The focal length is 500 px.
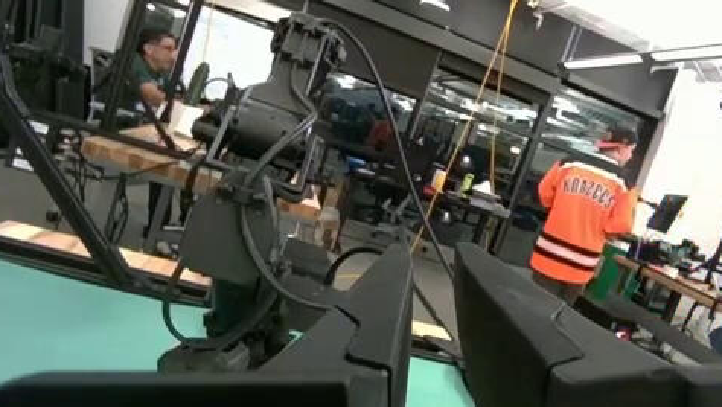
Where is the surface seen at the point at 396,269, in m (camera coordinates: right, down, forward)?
(0.007, 0.012, 0.090)

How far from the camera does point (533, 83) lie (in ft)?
14.386

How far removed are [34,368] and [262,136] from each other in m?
0.309

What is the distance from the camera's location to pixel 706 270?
3.065m

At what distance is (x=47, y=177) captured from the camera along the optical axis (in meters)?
0.628

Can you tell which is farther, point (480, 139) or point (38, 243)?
point (480, 139)

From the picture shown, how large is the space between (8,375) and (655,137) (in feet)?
17.497

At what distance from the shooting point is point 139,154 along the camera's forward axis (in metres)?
1.533

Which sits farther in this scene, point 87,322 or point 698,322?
point 698,322

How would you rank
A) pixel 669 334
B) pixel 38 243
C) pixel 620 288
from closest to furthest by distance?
pixel 38 243 → pixel 669 334 → pixel 620 288

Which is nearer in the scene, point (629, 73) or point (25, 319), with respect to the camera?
point (25, 319)

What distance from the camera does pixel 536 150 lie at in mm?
4527

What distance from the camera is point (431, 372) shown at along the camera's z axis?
2.282ft

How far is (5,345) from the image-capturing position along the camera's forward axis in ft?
1.610

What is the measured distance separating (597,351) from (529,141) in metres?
4.729

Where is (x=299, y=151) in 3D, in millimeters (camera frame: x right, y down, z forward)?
(-49, -42, 402)

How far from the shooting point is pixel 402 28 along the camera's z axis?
13.580ft

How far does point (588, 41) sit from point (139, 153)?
4.192m

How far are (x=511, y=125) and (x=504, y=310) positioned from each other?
465.3cm

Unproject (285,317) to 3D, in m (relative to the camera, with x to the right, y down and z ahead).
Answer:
(-0.056, 0.087, 0.384)

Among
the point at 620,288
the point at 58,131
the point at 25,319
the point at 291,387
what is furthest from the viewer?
the point at 620,288

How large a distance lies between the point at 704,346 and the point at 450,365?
2646 mm

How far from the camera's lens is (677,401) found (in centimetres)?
3.4
